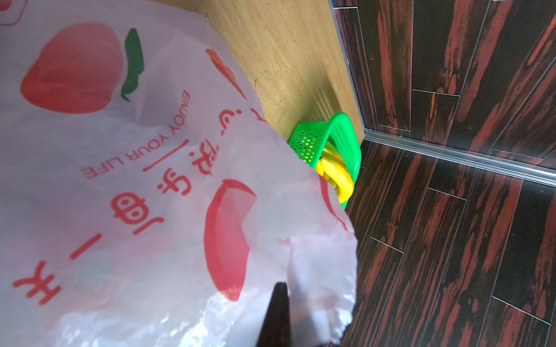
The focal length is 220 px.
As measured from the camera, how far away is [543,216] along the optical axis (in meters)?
0.573

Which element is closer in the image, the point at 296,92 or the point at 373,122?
the point at 296,92

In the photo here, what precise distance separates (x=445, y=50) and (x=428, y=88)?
0.117 m

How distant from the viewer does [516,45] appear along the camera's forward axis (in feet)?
1.166

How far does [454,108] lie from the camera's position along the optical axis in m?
0.548

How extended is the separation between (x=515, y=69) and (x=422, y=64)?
0.520 feet

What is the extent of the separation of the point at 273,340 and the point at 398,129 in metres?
0.846

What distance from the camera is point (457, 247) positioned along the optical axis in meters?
0.634

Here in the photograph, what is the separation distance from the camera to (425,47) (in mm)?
442

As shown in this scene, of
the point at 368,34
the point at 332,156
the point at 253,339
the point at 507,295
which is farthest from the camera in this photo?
the point at 507,295

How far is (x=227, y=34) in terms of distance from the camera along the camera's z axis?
295 mm

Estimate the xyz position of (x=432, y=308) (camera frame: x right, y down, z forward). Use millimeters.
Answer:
(446, 362, 614)

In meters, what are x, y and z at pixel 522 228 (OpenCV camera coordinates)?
(0.686, 0.144, 0.582)

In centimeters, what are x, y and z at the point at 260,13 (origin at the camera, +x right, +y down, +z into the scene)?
(-2.5, -22.3, 32.4)

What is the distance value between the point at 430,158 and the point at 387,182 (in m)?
0.164

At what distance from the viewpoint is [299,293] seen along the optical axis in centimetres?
8.5

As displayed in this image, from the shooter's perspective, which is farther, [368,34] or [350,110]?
[350,110]

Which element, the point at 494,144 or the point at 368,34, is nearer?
the point at 368,34

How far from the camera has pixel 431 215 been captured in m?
0.693

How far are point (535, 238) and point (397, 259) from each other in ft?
1.159

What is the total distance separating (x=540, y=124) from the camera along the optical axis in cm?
46.3

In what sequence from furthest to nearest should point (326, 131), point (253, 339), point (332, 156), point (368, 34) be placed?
point (368, 34) → point (332, 156) → point (326, 131) → point (253, 339)

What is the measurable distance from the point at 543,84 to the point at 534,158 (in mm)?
297
